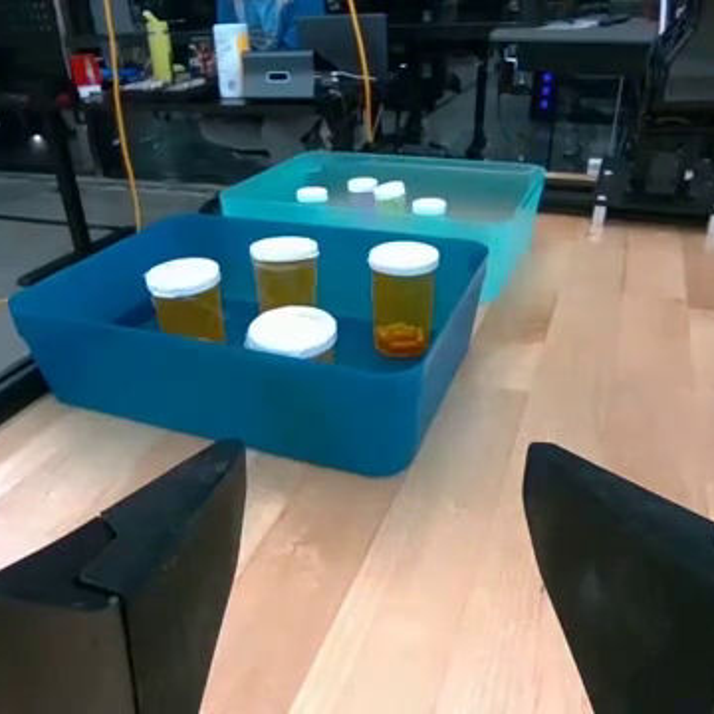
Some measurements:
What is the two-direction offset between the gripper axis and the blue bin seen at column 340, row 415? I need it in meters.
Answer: Shift 0.006 m to the left and 0.074 m down.
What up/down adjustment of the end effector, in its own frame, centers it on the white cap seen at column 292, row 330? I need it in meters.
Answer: It's 0.039 m down.
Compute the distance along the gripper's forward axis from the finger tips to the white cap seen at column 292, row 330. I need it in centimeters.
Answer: The white cap seen at column 292, row 330 is 21.5 cm ahead.
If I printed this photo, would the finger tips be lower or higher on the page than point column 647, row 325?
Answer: The finger tips are lower in the photo.
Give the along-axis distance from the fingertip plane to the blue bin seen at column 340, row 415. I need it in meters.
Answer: Roughly 0.187 m ahead of the tips.
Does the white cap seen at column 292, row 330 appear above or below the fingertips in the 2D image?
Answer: In the 2D image, the white cap seen at column 292, row 330 is above the fingertips.
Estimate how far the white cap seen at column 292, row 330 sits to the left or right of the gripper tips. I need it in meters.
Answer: Best guess: 0.030 m to the left.
